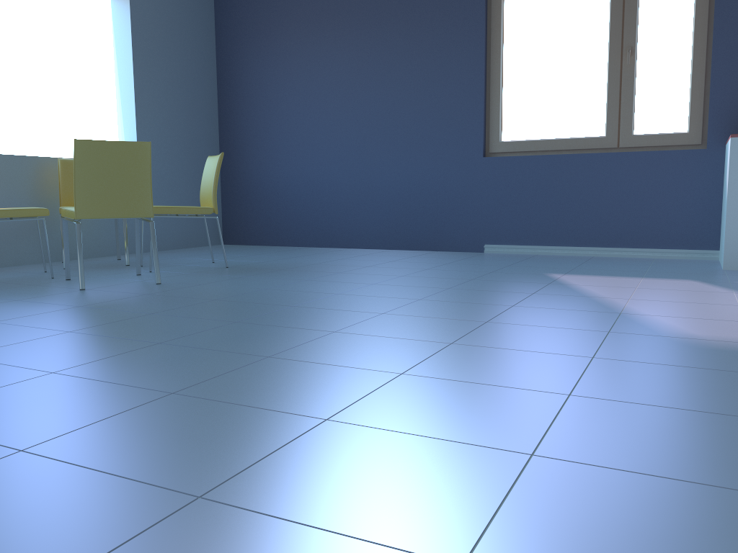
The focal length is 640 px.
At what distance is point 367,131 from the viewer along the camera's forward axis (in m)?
5.15

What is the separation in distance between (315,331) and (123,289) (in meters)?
1.42

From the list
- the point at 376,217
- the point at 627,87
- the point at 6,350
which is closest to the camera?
the point at 6,350

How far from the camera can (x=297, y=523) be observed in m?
0.83

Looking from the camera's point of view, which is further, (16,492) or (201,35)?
(201,35)

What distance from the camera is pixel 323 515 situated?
85 centimetres

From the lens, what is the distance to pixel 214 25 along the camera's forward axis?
5.71 metres

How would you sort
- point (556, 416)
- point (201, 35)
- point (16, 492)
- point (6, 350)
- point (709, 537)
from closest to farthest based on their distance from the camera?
point (709, 537) → point (16, 492) → point (556, 416) → point (6, 350) → point (201, 35)

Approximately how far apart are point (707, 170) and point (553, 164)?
0.97 metres

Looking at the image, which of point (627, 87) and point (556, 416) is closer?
point (556, 416)

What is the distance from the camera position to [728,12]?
3956 millimetres

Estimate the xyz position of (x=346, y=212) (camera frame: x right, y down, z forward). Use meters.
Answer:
(-0.19, -0.54, 5.32)

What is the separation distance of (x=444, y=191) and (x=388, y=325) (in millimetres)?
2964

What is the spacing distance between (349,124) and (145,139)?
162 cm

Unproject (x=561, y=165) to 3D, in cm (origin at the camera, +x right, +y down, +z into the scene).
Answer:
(135, -78, 451)

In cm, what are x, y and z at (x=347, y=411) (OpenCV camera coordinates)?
(-4, 27, 126)

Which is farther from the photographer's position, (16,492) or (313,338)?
(313,338)

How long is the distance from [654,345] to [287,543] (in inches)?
53.7

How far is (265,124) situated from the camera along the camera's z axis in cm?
559

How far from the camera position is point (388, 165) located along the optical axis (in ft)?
16.7

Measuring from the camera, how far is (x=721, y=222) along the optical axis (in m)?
4.10

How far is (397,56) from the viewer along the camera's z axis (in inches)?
196

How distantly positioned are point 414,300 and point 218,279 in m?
1.25
